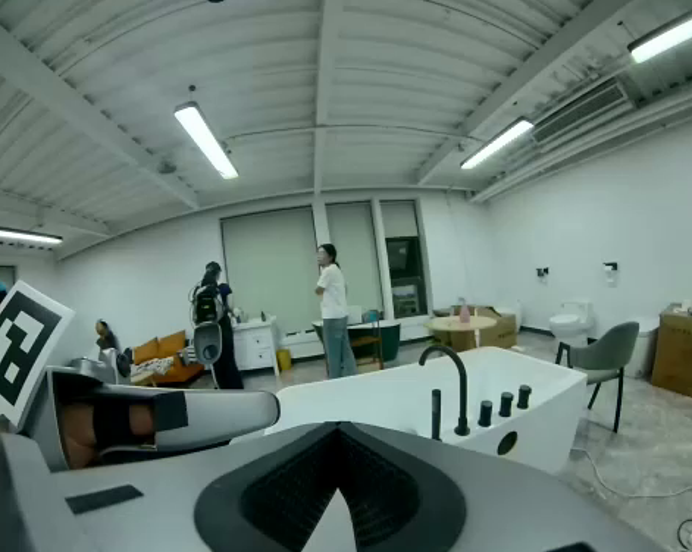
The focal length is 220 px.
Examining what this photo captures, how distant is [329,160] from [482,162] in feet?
7.785

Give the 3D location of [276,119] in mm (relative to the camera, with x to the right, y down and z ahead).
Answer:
(-674, -1587, 2015)

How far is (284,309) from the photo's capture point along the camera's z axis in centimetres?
339.6

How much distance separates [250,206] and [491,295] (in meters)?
4.503

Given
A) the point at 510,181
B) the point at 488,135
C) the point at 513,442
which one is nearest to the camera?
the point at 513,442

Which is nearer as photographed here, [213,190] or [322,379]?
[322,379]

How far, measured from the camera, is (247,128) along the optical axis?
2032 mm

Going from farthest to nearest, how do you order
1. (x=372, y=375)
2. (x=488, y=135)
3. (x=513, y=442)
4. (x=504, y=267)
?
(x=504, y=267) → (x=488, y=135) → (x=372, y=375) → (x=513, y=442)

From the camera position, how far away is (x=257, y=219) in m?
3.472

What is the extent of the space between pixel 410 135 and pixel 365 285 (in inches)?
89.46

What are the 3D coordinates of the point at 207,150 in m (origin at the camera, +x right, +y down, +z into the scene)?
(-1.231, -1.181, 1.756)

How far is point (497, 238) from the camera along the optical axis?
3776 mm

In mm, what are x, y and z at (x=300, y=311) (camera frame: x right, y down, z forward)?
(-721, 560, 3432)

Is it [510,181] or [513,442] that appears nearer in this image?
[513,442]

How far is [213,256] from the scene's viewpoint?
323.9cm

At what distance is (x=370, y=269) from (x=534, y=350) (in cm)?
271.8

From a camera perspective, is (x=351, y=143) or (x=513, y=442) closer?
(x=513, y=442)

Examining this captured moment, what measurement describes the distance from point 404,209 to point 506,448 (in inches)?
152.55

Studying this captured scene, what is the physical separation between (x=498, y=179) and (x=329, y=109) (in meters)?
2.816

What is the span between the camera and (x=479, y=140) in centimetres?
228.4

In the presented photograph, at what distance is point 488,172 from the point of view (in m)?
3.423

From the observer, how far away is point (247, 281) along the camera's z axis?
335.2 centimetres

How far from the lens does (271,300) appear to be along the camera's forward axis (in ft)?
11.077
